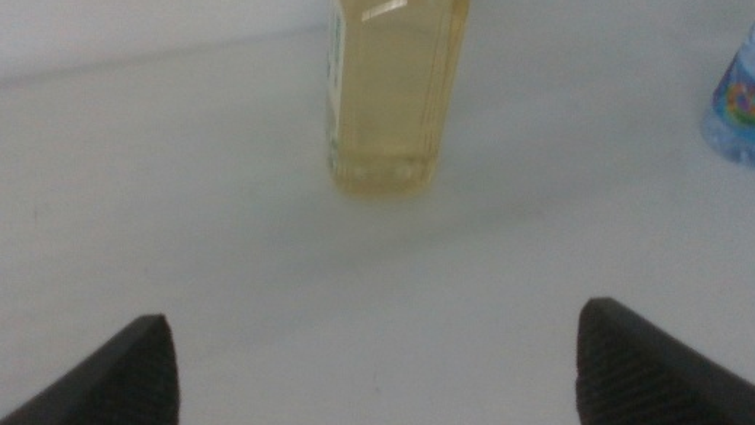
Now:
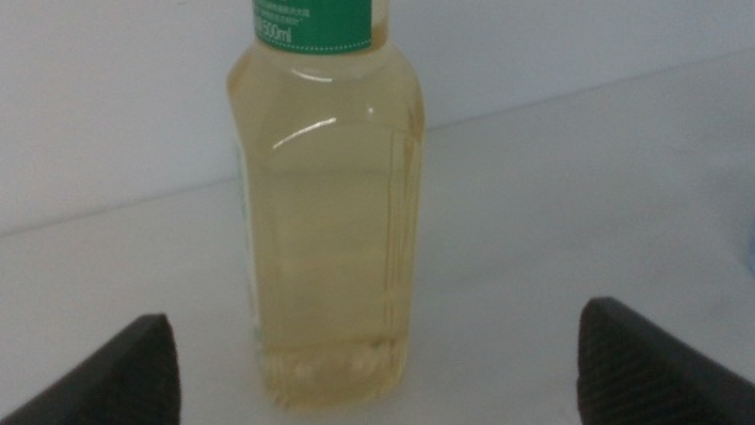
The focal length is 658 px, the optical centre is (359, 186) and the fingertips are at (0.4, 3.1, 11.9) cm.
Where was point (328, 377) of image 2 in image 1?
[377, 178]
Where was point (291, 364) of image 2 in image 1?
[353, 167]
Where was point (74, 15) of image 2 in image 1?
out of view
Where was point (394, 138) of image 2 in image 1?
[444, 18]
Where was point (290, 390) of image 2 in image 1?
[351, 184]
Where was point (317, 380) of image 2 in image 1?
[370, 179]
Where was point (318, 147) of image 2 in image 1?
[392, 21]
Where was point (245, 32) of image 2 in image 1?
out of view
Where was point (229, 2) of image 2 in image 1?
out of view
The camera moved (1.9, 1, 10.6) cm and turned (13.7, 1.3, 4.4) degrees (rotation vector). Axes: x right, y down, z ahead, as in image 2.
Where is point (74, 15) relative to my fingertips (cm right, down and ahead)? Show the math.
Match in image 1: out of view, so can't triangulate
Depth by eye ≈ 31.3 cm
Right of the camera = (x - centre x) × depth / focal length = (74 - 359) × 31.3 / 658 = -13.6 cm
Down from the camera = (y - centre y) × depth / focal length = (15 - 186) × 31.3 / 658 = -8.1 cm
Offset = (right, down, depth) - fingertips = (-13.6, -8.1, 31.3) - (0.4, 3.1, 11.9) = (-14.0, -11.2, 19.4) cm
Between the fingers? no
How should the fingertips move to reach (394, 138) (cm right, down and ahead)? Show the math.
Match in image 1: (444, 18)
Lens distortion: small
Corrected for the turn = (444, 18) rotated by (-13.7, -1.3, -4.4) degrees = (420, 174)
Shift in y = 174 - 138 = 36 px
Pixels from centre = 174 - 186 = -12 px
Depth = (focal length × move down - pixels from centre × move ahead) / shift = (658 × 1 - (-12) × 10.6) / 36 = (658 - (-127.2)) / 36 = 785.2 / 36 = 21.8 cm
Right of the camera = (x - centre x) × depth / focal length = (394 - 359) × 21.8 / 658 = 1.2 cm
Down from the camera = (y - centre y) × depth / focal length = (138 - 186) × 21.8 / 658 = -1.6 cm
Offset = (right, down, depth) - fingertips = (1.2, -1.6, 21.8) - (0.4, 3.1, 11.9) = (0.8, -4.7, 9.9) cm
Between the fingers? no
